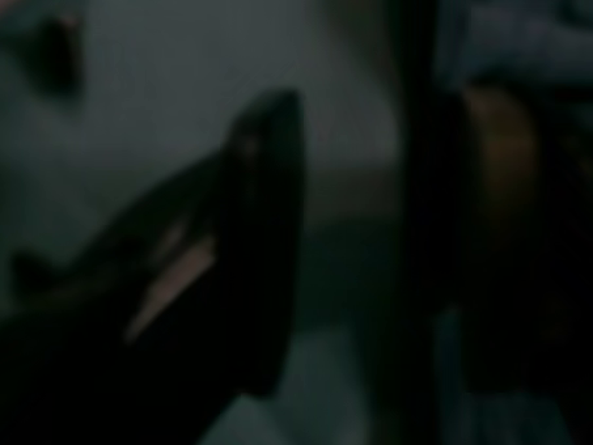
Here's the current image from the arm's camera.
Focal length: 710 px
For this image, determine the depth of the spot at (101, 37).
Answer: Somewhere near 15.4cm.
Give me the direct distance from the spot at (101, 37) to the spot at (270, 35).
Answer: Close to 3.5cm.
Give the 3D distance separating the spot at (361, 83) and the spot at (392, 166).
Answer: ~2.0cm
